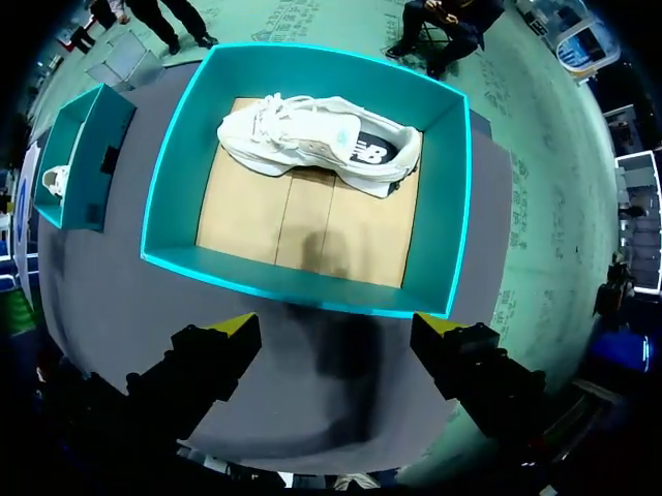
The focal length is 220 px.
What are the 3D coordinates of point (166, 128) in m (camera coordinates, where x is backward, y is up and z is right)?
(-0.303, 0.223, -0.345)

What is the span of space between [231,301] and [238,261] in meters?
0.092

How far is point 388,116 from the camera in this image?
32.8 cm

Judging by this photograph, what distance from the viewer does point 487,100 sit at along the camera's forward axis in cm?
125.9

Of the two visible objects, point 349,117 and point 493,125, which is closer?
point 349,117

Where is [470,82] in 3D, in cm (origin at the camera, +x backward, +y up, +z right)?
(-123.7, 132.1, 113.8)

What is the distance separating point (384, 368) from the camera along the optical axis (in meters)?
0.360

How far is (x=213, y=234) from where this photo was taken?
316mm

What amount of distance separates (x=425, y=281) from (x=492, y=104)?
199.6 cm

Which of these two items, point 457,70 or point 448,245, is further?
point 457,70

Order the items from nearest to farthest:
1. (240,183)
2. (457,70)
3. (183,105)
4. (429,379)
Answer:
(183,105) → (240,183) → (429,379) → (457,70)

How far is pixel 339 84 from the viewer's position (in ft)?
0.866

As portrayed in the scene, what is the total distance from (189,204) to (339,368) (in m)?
0.375

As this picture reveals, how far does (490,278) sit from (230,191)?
540mm

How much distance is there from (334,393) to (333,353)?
0.323ft

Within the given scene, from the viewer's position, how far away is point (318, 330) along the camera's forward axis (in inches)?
13.59

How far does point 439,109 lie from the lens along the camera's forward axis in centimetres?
26.8

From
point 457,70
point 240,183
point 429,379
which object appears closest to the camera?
point 240,183

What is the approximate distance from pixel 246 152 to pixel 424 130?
30.6 centimetres

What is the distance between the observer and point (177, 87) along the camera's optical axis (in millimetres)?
300

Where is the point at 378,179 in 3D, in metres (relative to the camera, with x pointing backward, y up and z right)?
(-0.270, 0.075, 0.054)

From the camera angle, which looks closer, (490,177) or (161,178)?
(161,178)

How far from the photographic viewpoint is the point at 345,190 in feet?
1.112
